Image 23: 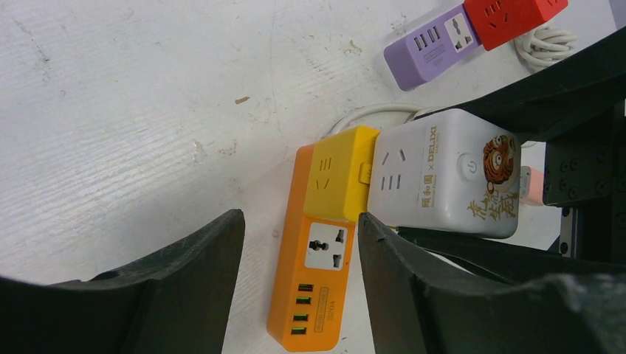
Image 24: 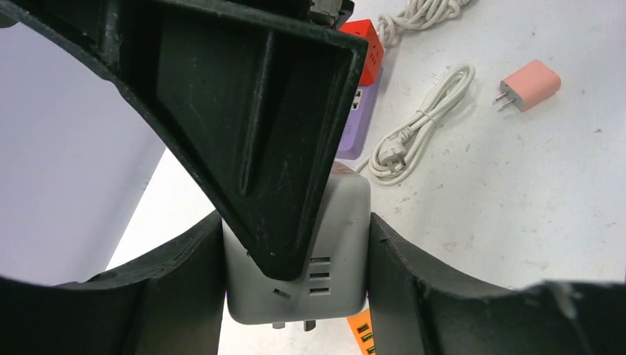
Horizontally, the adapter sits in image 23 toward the right.
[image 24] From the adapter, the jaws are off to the left as seen in the photo.
